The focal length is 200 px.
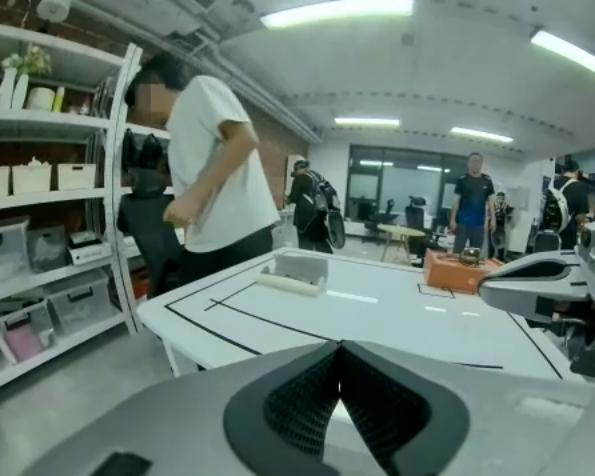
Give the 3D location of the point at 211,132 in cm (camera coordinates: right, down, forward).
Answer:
(-28.7, -33.5, 60.2)

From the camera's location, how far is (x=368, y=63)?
6.652 feet

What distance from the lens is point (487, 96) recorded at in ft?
5.708

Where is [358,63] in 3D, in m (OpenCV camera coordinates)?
(0.697, -2.339, 2.082)

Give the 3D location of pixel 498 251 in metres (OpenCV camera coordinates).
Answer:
(3.431, 0.242, 2.421)

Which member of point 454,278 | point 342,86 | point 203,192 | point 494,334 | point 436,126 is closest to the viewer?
point 494,334

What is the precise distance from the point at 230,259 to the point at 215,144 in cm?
39.8

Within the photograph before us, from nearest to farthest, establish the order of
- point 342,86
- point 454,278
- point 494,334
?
point 494,334, point 454,278, point 342,86

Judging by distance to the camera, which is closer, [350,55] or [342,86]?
[350,55]

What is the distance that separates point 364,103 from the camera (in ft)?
9.471

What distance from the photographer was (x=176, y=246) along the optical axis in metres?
1.322

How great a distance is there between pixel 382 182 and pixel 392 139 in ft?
3.602

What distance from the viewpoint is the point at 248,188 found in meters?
0.700

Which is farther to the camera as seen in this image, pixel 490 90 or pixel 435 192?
pixel 435 192

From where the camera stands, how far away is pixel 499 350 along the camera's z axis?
20.9cm

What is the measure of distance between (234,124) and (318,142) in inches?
183.32

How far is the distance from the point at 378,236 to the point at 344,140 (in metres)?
2.572

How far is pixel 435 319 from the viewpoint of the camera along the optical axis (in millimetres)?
329

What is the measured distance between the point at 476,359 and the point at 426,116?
170.71 inches

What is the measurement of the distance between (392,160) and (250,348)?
5124 millimetres

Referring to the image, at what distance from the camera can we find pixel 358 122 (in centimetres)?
326.6

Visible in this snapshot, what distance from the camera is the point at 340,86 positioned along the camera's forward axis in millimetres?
2754
